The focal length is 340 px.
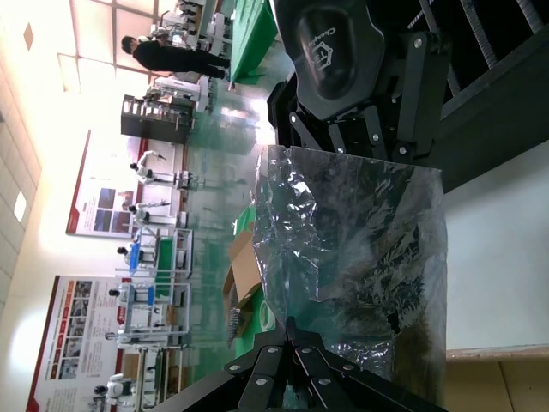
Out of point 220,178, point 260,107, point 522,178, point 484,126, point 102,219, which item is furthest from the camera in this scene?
point 102,219

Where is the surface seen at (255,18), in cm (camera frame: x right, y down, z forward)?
(-8.2, -89.6, 161.3)

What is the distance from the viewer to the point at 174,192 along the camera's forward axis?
790.3 cm

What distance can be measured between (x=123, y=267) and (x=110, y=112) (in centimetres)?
377.6

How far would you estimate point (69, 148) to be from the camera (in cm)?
763.3

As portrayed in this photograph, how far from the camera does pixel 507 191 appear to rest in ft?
1.313

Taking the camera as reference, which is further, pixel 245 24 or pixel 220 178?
pixel 220 178

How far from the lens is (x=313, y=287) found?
14.5cm

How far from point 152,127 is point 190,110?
3.232 feet

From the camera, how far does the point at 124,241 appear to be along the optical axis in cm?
737.9

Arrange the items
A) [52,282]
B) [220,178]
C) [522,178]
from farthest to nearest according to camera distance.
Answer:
[52,282], [220,178], [522,178]

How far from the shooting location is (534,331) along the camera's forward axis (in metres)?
0.357

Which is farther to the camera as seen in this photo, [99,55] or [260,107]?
[99,55]

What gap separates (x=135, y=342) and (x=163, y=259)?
5.175ft

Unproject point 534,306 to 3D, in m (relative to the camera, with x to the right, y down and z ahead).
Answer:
(0.283, 0.110, 0.359)

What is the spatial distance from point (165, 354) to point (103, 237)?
9.666 feet

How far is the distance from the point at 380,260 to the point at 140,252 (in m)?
6.854

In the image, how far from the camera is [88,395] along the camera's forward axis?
6.314 metres

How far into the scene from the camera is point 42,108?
23.140 ft

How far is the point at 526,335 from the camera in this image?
364 millimetres

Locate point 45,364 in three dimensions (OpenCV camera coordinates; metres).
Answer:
(-4.266, 3.014, 6.274)

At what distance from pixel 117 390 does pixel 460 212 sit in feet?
23.530

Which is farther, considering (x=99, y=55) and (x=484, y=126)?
(x=99, y=55)
